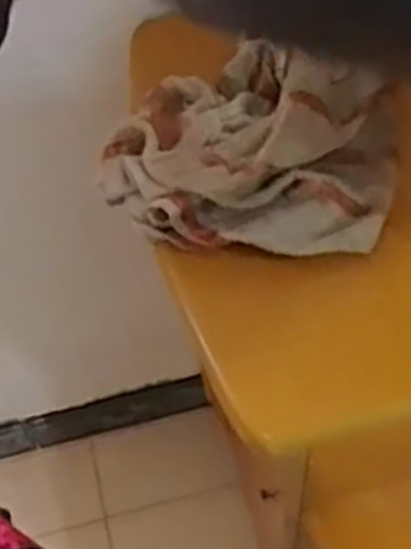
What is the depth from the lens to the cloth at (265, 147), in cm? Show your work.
Edge pixels: (99, 156), (395, 155)
Physical span across the view ~ 20.1 cm
Span in pixels = sqrt((395 - 99)**2 + (156 - 155)**2) = 296 px
Focal length ~ 900 px
Distance = focal length * physical span / span in pixels = 900 * 20.1 / 296 = 61.1 cm
